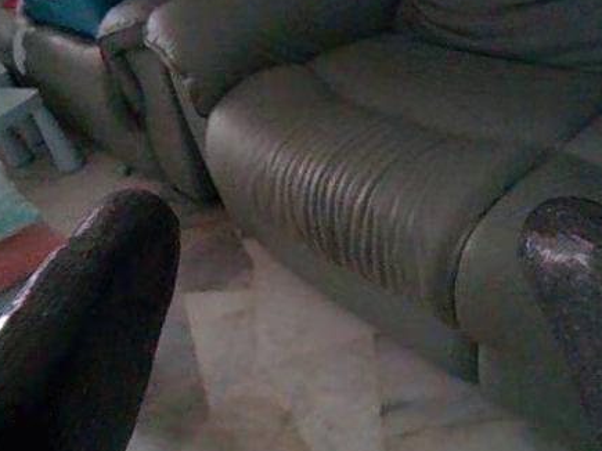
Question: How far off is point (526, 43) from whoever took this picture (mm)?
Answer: 946 mm

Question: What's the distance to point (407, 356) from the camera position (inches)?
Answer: 40.7 in

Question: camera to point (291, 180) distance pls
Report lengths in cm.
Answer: 83.1 cm

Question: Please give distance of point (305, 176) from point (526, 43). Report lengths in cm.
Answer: 47.8 cm

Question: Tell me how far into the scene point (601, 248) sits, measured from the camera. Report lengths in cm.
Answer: 8.1 cm

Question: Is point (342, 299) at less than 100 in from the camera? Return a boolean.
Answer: true

